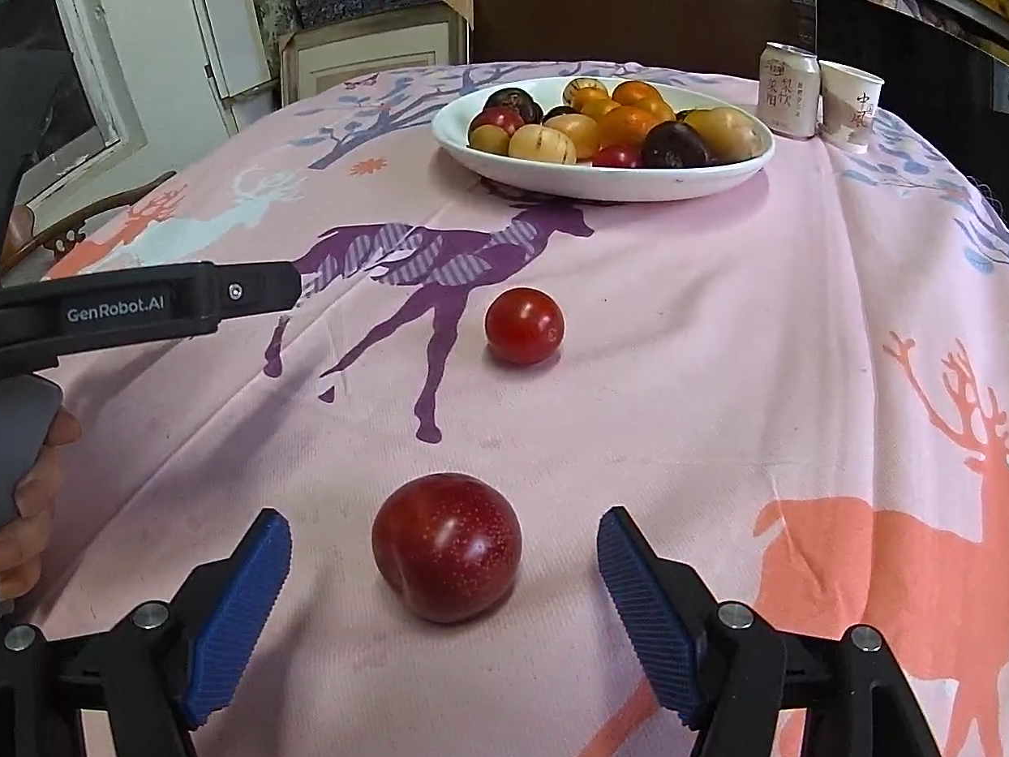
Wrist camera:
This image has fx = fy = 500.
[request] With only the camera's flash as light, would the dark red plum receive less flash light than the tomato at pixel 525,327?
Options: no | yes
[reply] no
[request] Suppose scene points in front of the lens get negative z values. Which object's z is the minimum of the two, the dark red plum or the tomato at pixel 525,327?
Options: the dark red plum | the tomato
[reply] the tomato
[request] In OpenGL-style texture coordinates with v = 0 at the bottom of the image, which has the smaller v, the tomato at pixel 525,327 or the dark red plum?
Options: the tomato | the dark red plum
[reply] the dark red plum
